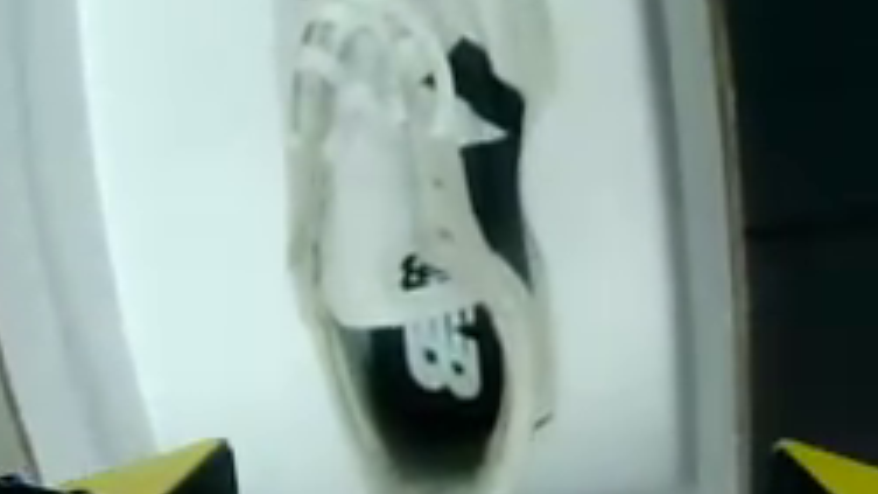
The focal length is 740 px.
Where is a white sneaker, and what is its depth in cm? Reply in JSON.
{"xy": [418, 50], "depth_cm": 24.2}
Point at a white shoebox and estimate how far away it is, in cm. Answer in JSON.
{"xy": [113, 68], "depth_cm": 33.1}
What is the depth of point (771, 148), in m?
0.321
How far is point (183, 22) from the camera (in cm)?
32.6
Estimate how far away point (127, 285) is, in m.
0.344
